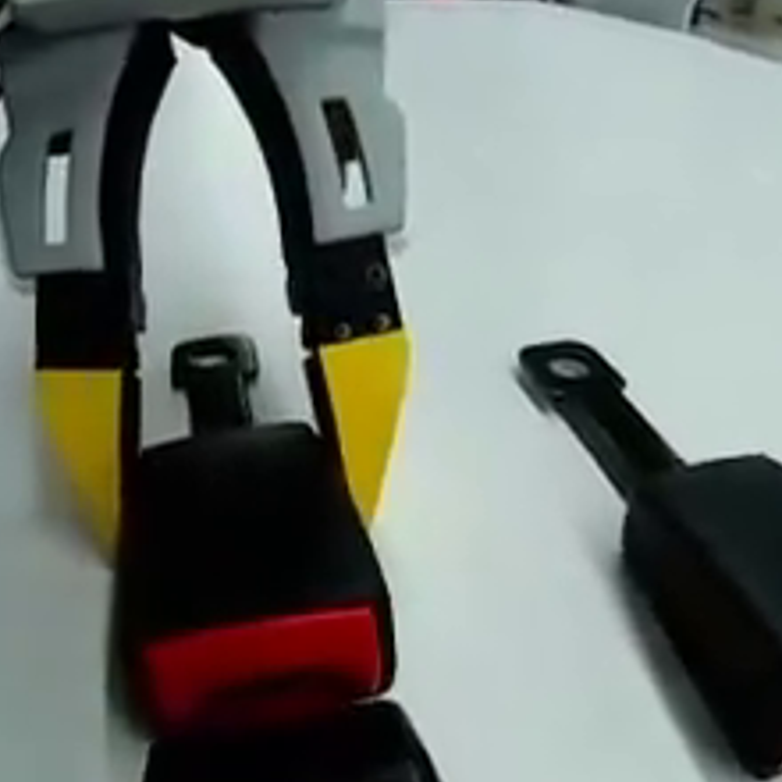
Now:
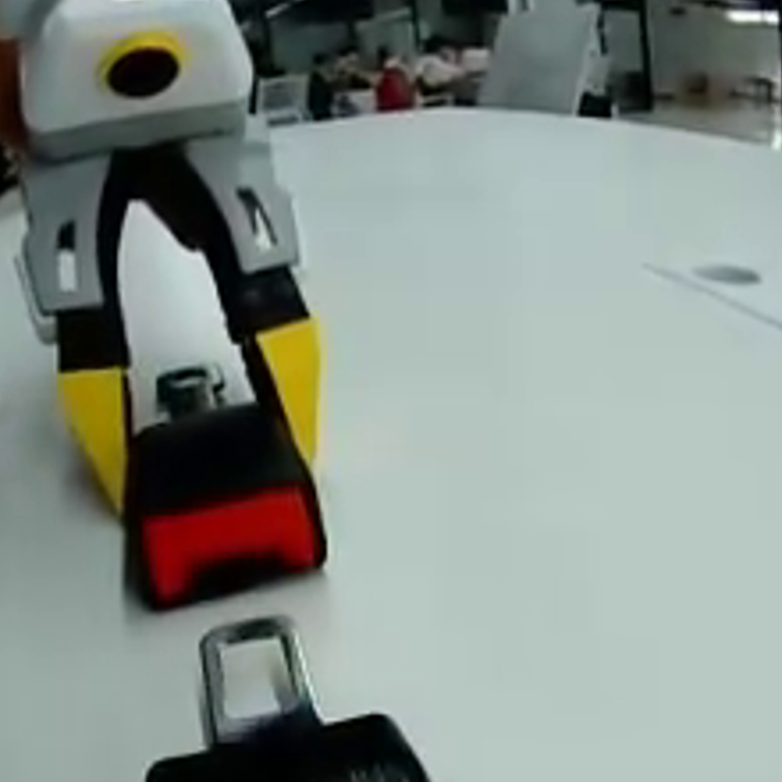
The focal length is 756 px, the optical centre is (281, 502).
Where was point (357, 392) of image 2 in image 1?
[758, 401]
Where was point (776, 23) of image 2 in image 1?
out of view
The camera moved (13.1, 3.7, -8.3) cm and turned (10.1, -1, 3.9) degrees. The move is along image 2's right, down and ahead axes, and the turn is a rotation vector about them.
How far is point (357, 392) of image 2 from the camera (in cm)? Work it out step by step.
In image 1: (758, 401)
Lens distortion: too large to triangulate
Depth ≈ 29.8 cm
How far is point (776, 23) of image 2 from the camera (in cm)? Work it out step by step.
In image 1: out of view, so can't triangulate
Depth ≈ 409.0 cm
